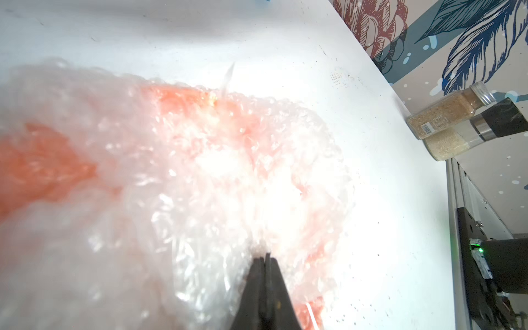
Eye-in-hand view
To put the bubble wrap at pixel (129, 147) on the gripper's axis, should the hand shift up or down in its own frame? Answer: Move the gripper up.
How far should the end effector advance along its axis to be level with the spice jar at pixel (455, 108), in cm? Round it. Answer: Around 28 cm forward.
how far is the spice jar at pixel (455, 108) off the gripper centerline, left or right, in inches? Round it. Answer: Approximately 14 in right.
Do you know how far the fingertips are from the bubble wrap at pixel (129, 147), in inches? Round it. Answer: The gap is 3 in.
